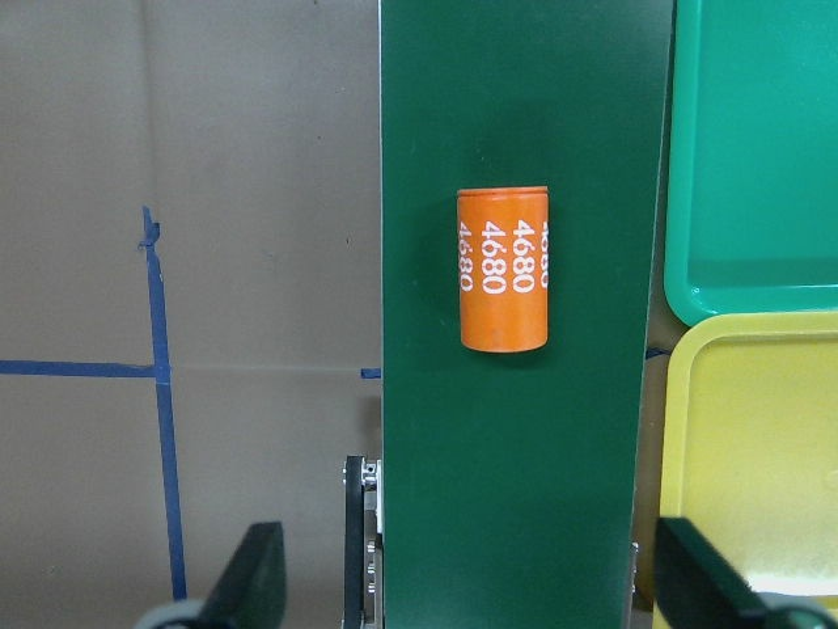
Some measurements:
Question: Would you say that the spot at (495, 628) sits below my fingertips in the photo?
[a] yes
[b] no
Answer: [a]

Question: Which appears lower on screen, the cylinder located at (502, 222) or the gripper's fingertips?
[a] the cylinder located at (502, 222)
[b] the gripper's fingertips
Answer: [b]

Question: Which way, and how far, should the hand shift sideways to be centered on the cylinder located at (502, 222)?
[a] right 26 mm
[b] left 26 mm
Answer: [a]

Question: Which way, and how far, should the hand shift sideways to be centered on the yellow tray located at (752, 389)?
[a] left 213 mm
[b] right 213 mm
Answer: [b]

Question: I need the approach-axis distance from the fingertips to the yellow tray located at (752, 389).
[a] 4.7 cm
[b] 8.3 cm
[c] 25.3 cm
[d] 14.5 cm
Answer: [c]

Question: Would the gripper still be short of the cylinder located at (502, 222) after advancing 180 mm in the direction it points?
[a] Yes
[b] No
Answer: [b]

